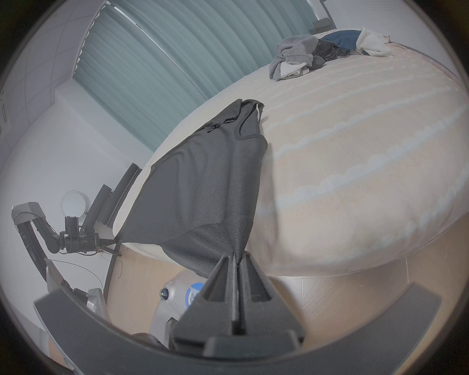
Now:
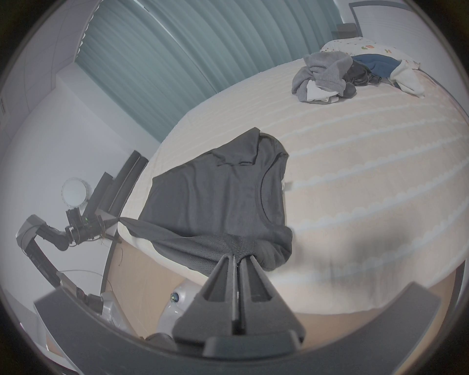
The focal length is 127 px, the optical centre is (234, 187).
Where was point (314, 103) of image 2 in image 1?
[288, 78]
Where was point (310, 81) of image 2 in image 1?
[282, 63]
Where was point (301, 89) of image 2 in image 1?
[276, 71]
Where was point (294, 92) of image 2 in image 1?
[271, 77]
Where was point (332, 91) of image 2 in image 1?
[300, 63]
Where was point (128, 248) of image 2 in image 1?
[127, 259]
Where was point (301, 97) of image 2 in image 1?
[276, 78]
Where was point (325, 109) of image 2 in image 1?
[297, 79]
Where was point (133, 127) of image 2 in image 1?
[130, 140]
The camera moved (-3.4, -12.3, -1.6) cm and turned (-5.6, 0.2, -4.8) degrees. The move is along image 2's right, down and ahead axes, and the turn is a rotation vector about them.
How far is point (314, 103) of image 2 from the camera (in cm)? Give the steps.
Same point in image 1: (288, 78)
Lens distortion: too large to triangulate
Estimated depth ≈ 30.7 cm
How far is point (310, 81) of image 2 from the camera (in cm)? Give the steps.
Same point in image 1: (282, 63)
Lens distortion: too large to triangulate
Estimated depth ≈ 30.1 cm
